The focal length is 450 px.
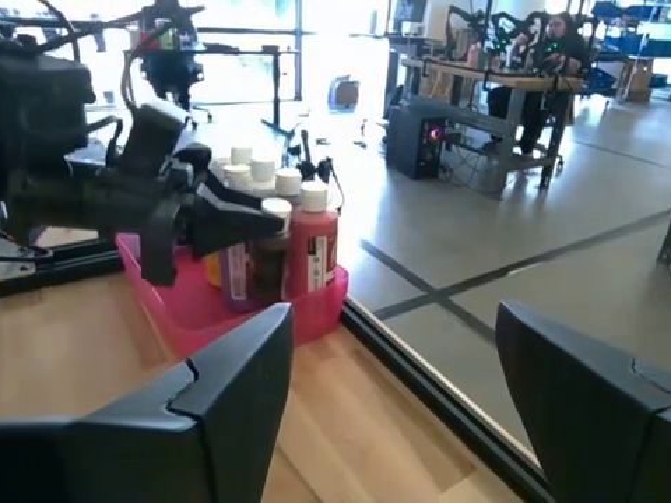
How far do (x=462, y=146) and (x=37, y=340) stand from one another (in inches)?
138.03

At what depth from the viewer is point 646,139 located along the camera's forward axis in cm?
462.5

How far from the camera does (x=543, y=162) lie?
10.893 ft

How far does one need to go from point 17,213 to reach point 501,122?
323.3 cm

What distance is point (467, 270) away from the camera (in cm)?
230.5

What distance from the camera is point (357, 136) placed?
14.011 feet

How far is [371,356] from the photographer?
18.61 inches

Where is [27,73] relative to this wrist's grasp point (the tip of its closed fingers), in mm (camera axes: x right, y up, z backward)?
(-223, 137, -204)

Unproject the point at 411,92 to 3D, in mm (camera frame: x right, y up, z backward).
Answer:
(651, 1348, -3815)

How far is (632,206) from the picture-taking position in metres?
3.15

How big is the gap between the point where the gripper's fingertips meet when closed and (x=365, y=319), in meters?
0.40

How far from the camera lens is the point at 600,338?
1.84 meters

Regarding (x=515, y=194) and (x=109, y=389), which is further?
(x=515, y=194)

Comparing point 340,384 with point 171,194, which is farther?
point 340,384

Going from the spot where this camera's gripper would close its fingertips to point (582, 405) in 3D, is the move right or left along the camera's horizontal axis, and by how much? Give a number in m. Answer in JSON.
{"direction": "right", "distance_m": 0.023}

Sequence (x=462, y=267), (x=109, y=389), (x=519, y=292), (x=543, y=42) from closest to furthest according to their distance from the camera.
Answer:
(x=109, y=389), (x=519, y=292), (x=462, y=267), (x=543, y=42)

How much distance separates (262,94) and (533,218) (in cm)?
290.5

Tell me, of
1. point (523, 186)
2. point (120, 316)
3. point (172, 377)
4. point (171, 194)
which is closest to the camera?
point (172, 377)

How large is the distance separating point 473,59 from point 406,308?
224.2cm

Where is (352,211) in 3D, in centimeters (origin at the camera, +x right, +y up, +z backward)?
(11.8, 26.0, -296.1)

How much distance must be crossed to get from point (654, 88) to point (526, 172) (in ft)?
8.94

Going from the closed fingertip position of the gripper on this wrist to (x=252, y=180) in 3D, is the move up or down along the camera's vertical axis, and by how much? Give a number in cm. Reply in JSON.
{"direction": "up", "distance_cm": 9.2}

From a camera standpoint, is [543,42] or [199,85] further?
[199,85]

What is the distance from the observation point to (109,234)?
37.7 centimetres

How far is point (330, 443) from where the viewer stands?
0.38m

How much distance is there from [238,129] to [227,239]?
4.13 meters

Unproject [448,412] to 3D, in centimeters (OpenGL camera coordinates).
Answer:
(9.9, -14.1, -39.2)
